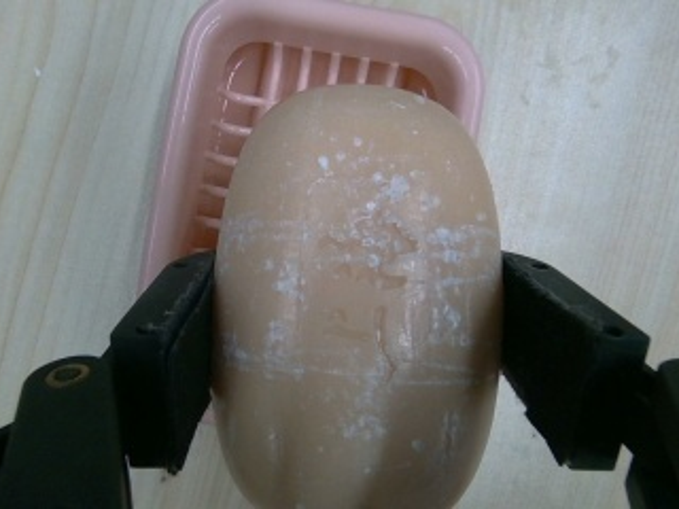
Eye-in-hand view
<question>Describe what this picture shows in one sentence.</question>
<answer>A black gripper holds a worn, tan bar of soap above a pink slotted soap dish on a pale wood-grain surface.</answer>
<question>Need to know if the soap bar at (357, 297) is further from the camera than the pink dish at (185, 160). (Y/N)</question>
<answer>N.</answer>
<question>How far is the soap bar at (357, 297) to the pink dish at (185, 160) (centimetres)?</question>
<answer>My estimate is 8.2cm.</answer>
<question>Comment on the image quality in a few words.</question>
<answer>Slightly soft and grainy, with dim lighting</answer>
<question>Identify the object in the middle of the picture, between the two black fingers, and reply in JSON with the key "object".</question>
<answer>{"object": "bar of soap"}</answer>
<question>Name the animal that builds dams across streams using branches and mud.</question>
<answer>The beaver</answer>
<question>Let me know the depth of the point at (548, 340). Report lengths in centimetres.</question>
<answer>About 7.8cm.</answer>
